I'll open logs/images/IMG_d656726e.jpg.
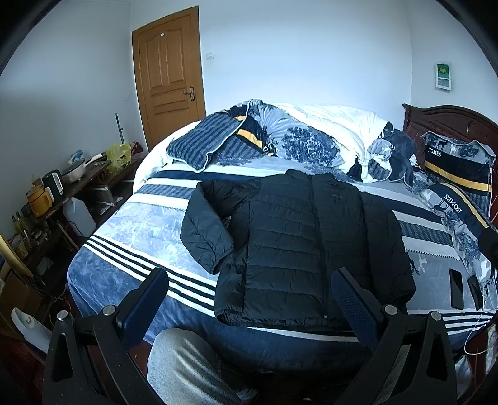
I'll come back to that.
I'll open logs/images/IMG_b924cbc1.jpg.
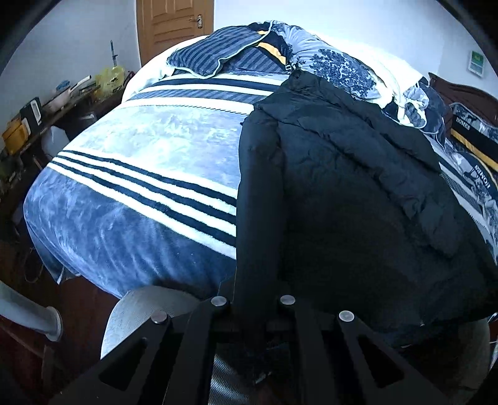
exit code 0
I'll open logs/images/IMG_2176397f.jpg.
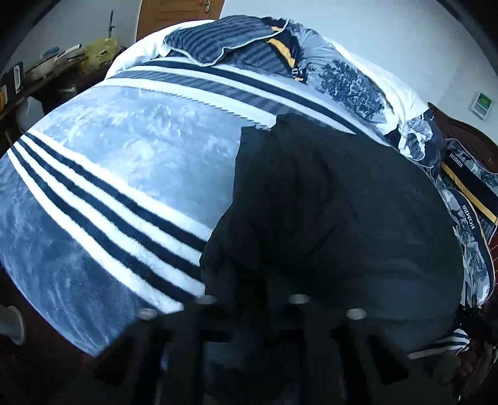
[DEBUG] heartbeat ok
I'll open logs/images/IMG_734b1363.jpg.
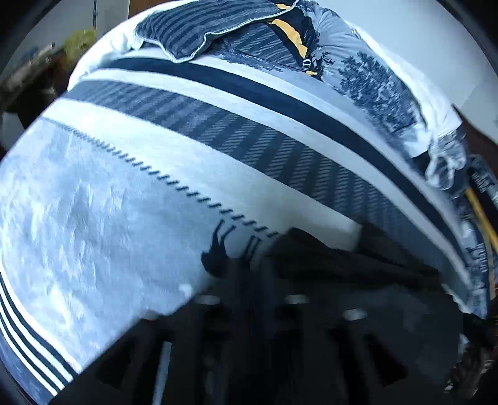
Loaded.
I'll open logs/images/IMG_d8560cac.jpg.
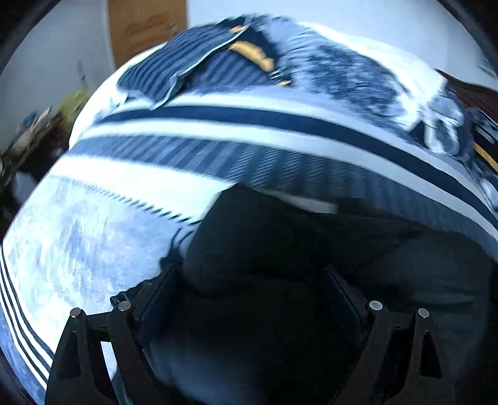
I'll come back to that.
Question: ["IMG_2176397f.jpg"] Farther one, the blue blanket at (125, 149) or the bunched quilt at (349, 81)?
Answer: The bunched quilt.

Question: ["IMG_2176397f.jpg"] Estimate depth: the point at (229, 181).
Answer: ~21.9 cm.

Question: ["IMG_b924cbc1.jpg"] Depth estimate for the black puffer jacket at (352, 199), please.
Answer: ~17.9 cm.

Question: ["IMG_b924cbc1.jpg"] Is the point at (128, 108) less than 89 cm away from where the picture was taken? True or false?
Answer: True.

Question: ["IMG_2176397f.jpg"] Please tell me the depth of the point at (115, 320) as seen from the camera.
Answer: ~11.0 cm.

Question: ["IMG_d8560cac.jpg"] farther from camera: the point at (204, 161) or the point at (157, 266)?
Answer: The point at (204, 161).

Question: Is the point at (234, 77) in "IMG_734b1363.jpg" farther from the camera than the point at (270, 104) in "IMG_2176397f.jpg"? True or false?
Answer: False.

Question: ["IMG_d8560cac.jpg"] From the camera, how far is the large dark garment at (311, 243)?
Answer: ~13.7 cm.

